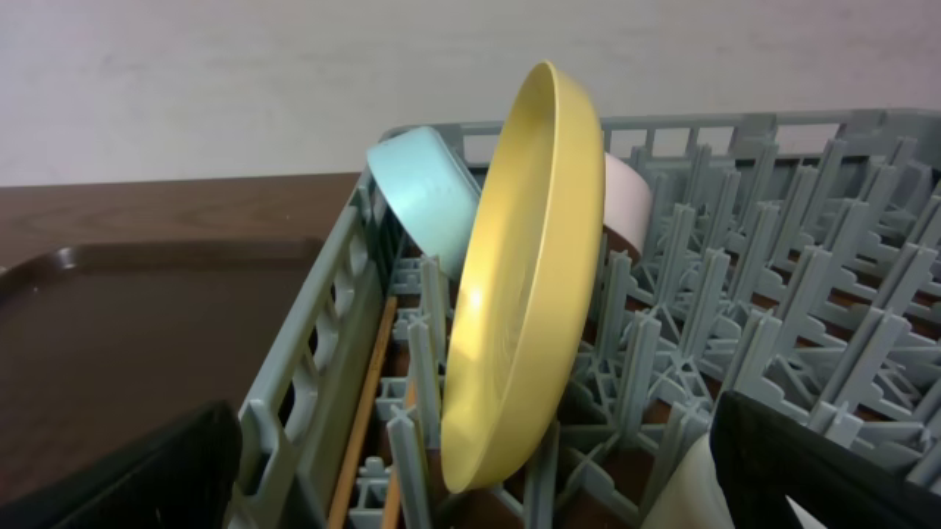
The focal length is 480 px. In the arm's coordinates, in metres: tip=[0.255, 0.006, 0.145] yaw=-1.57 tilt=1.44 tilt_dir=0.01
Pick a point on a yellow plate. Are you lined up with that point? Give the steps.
Yellow plate: at (505, 306)
Where the gripper would land if lowered straight down: below the image
Offset right in the image ~ 0.016 m
Offset up in the image ~ 0.161 m
Image right, in the arm's axes = (cos(yaw), sin(yaw)) = (cos(-1.57), sin(-1.57)) = (0.001, -1.000)
Image up, in the arm's axes = (-sin(yaw), cos(yaw)) = (1.000, 0.001)
Move = offset right * image right + offset up * image up = 0.016 * (0.001, -1.000) + 0.161 * (1.000, 0.001) = (0.161, -0.016) m
Goal = tip + move = (0.255, 0.006) + (0.161, -0.016) = (0.416, -0.010) m
Distance to move = sqrt(0.161**2 + (-0.016)**2) = 0.162 m
Lined up (within 0.02 m)? 0.162 >= 0.02, so no
